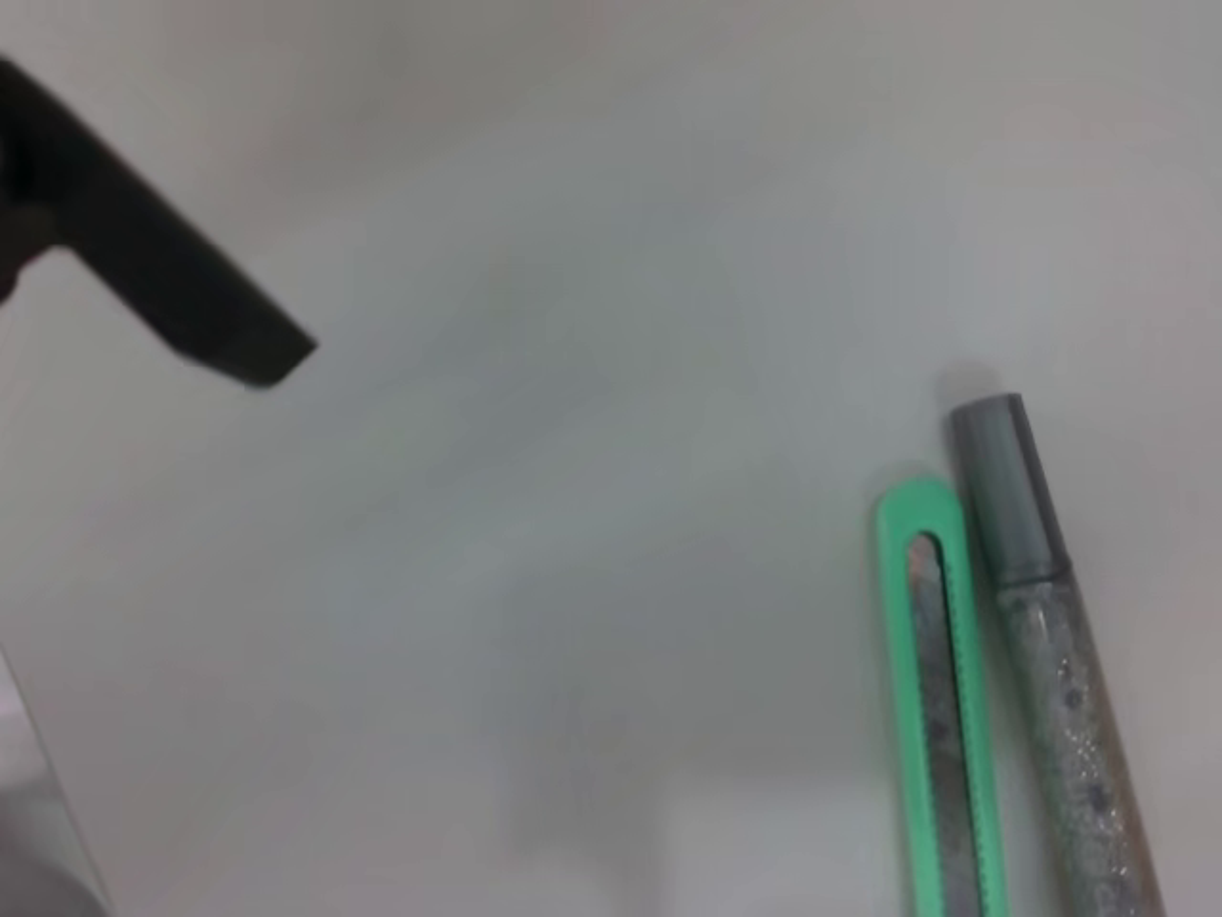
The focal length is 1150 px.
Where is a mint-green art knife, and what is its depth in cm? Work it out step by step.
Position in the image: (957, 864)
Edge pixels: (895, 704), (984, 695)
Size in the image = sqrt((984 - 895)^2 + (704 - 695)^2) = 89 px
True size ≈ 1.5 cm
Depth = focal length * true size / size in the image = 1150 * 1.5 / 89 = 19.4 cm
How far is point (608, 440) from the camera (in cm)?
21.6
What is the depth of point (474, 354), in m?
0.220
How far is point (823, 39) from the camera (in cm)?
22.2
